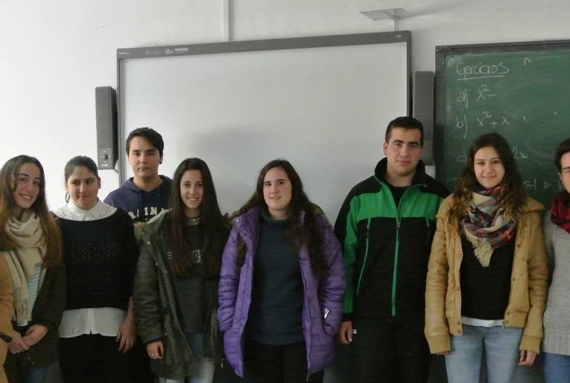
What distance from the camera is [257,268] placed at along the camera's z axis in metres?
3.41

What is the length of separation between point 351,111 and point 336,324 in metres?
1.16

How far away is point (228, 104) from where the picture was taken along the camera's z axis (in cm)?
424

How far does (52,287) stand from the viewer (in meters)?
3.37

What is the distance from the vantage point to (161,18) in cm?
442

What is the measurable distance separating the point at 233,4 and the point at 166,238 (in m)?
1.47

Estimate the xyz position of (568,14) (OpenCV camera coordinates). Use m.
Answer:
(1.32, -0.82, 3.74)

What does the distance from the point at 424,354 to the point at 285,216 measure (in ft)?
2.91

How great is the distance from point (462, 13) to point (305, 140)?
3.22 feet

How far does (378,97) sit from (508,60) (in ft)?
2.08

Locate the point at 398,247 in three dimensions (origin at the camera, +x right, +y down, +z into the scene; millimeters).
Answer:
(500, 249, 3458)

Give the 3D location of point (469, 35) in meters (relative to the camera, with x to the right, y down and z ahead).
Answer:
(0.89, -0.75, 3.87)

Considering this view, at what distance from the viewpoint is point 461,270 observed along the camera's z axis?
11.0ft

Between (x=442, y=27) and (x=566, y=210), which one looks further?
(x=442, y=27)

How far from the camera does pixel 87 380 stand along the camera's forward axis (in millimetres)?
3481

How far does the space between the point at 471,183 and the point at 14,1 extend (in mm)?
2970

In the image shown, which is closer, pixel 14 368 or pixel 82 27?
pixel 14 368

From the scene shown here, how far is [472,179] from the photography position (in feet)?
11.2

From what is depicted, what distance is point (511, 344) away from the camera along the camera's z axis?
10.9 ft

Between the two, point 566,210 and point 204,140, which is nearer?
point 566,210

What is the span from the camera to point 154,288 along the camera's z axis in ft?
11.4
